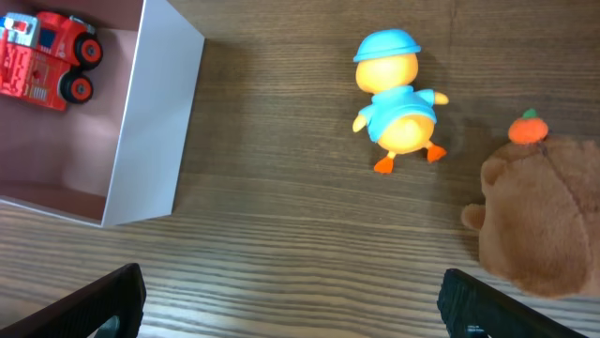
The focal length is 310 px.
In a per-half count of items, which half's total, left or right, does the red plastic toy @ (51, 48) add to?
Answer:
left
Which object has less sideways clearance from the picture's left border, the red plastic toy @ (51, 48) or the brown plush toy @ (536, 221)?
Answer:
the red plastic toy
